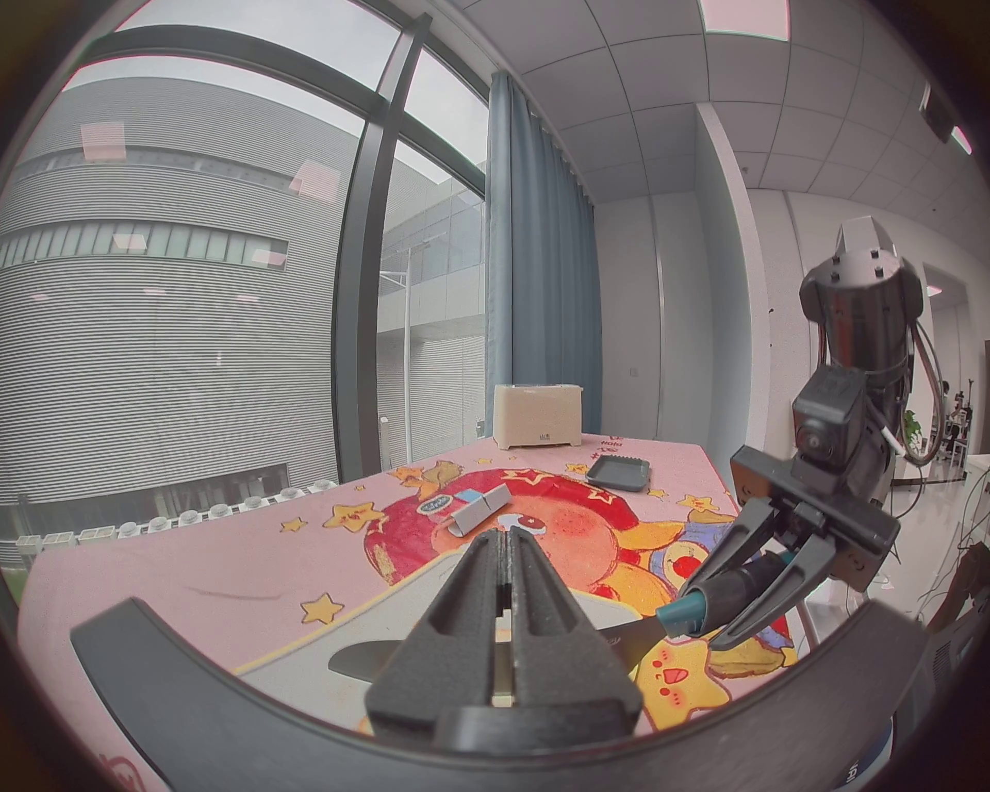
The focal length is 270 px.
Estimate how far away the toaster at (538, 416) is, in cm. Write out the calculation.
Physical span ≈ 23.7 cm
Edges: (493, 417), (581, 416)
Span in the image = √((581 - 493)² + (417 - 416)²) = 88 px
Depth = focal length · physical span / span in the image = 270 · 23.7 / 88 = 72.7 cm
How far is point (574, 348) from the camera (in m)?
2.075
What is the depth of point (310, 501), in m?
0.354
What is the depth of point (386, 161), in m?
0.707
